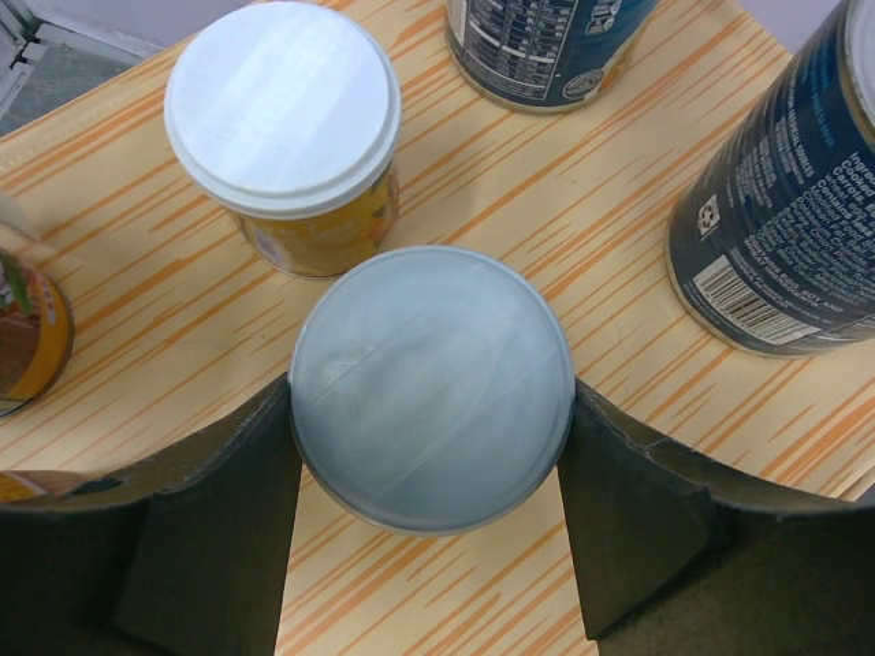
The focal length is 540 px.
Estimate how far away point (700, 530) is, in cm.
6.4
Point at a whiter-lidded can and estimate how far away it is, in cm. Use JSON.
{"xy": [283, 99], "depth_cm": 14.8}
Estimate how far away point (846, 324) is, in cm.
15.5
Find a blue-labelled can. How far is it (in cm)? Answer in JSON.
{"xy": [536, 55], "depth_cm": 19.5}
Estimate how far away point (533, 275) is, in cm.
21.5
